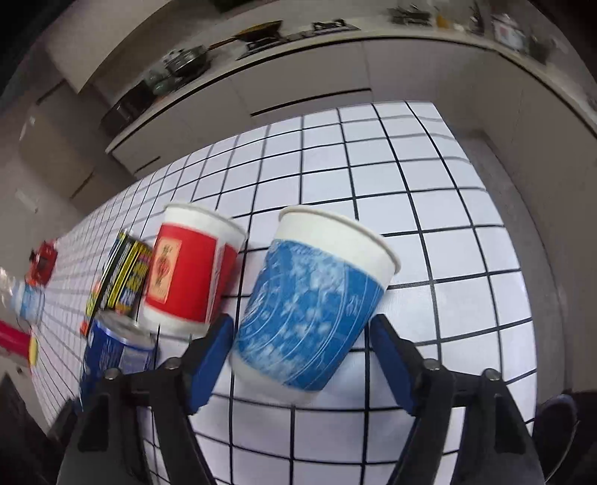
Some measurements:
blue-patterned paper cup (x, y) = (313, 309)
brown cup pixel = not found
